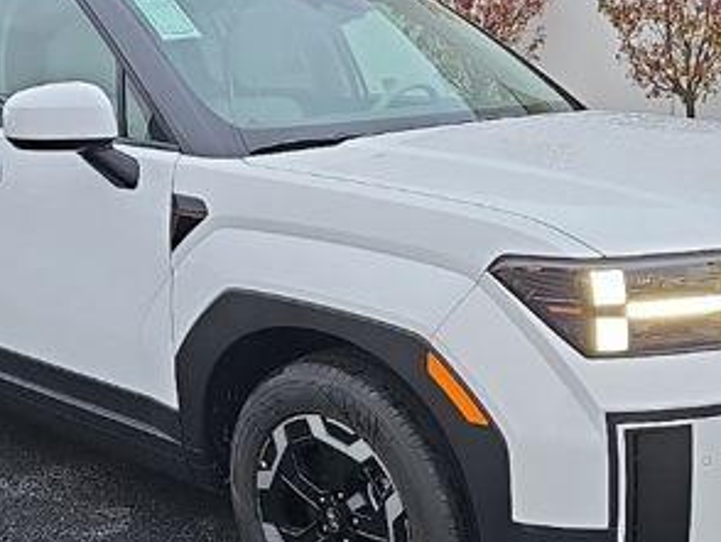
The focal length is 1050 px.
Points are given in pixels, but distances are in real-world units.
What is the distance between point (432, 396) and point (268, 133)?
3.16ft

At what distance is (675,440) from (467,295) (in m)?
0.50

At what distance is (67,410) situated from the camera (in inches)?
128

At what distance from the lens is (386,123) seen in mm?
2983

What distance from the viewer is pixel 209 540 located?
3.29 metres

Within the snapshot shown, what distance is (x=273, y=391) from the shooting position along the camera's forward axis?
8.34ft

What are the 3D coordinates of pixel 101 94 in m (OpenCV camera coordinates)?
(-0.65, -0.45, 2.75)

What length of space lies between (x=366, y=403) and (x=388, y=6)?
1.83m

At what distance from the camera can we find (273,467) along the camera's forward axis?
8.56 feet

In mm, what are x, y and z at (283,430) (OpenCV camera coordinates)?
(-186, 389, 2559)

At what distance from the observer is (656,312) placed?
2.00 m

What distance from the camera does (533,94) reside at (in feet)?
11.8

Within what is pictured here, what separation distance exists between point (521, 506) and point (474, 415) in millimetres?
205

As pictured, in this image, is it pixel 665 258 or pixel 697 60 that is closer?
pixel 665 258

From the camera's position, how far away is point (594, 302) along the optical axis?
6.55 feet

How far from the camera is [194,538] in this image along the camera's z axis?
10.9ft

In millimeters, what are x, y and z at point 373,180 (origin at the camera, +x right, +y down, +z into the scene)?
(33, -203, 2388)

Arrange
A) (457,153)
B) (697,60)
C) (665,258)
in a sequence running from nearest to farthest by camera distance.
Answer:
1. (665,258)
2. (457,153)
3. (697,60)

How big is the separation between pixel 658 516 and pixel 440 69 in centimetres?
185

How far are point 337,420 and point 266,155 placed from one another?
713 millimetres

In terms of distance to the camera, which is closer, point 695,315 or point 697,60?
point 695,315

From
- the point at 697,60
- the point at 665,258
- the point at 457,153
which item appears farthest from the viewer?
the point at 697,60
